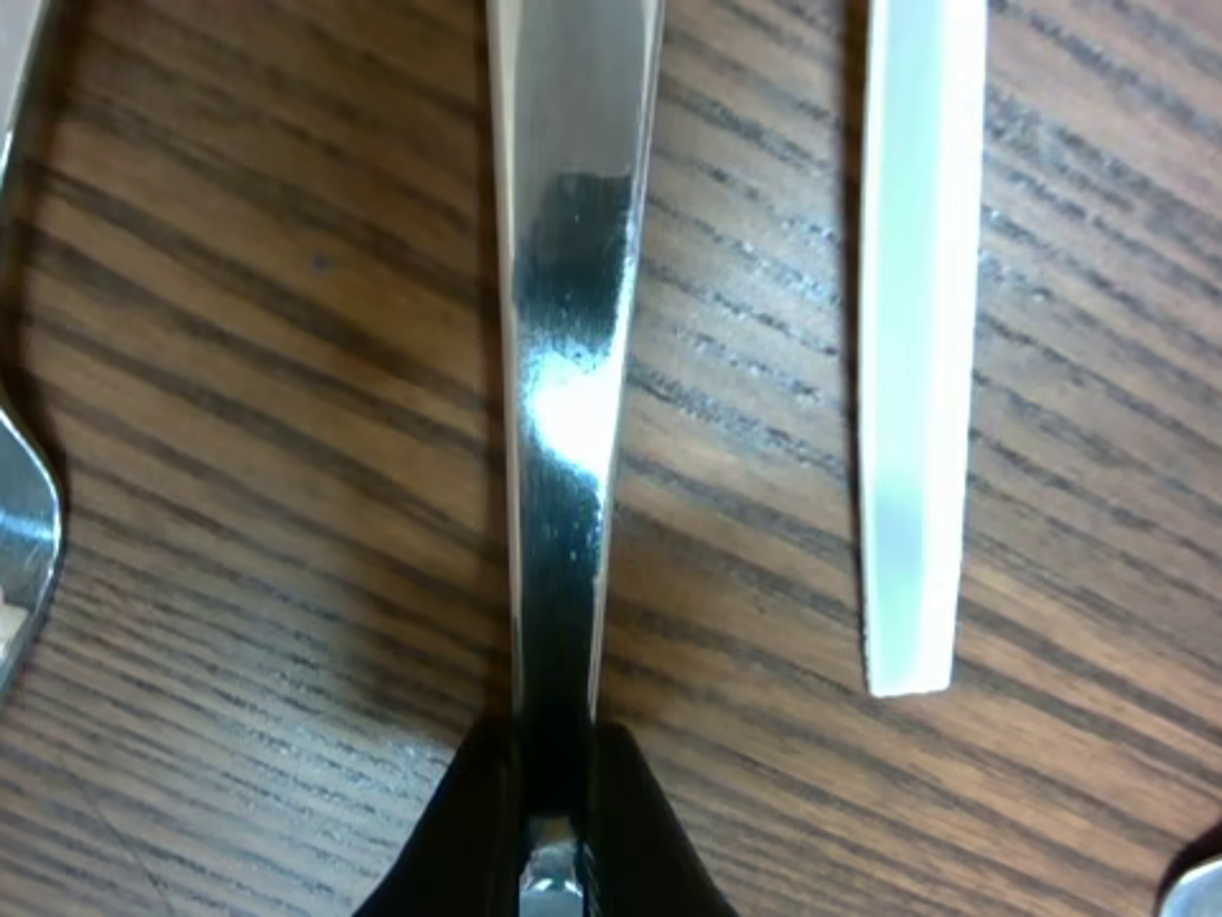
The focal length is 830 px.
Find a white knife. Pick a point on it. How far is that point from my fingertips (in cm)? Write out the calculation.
Where the fingertips would meet: at (549, 754), depth ≈ 9.5 cm
White knife: at (925, 49), depth ≈ 7.4 cm
Ahead = object depth - fingertip depth = 7.4 - 9.5 = -2.1 cm
Right of the fingertips ≈ 3.4 cm
Down from the fingertips ≈ -7.1 cm
Straight-line distance = √(ahead² + right² + down²) = √((-2.1)² + 3.4² + (-7.1)²) = 8.1 cm
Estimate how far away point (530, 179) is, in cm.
7.7
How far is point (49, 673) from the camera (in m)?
0.093
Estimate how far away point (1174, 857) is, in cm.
10.0
